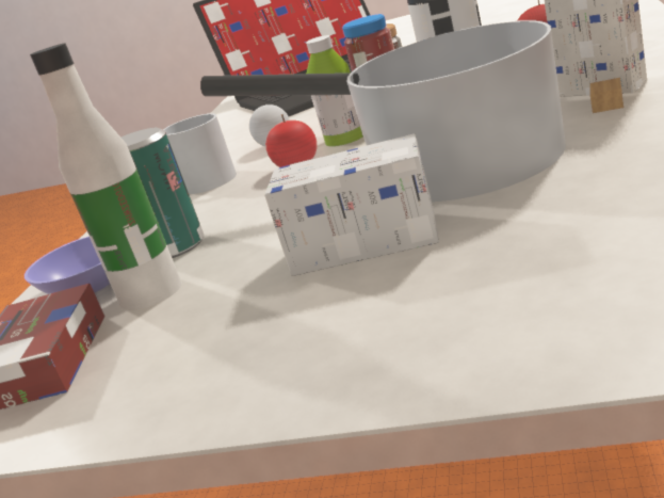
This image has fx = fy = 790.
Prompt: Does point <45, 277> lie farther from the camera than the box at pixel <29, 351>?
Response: Yes.

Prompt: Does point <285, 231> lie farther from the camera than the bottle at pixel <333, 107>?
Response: No.

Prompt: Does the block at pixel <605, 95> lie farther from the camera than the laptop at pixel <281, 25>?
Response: No.

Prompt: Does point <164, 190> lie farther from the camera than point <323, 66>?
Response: No.

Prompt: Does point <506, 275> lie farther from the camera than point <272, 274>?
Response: No.

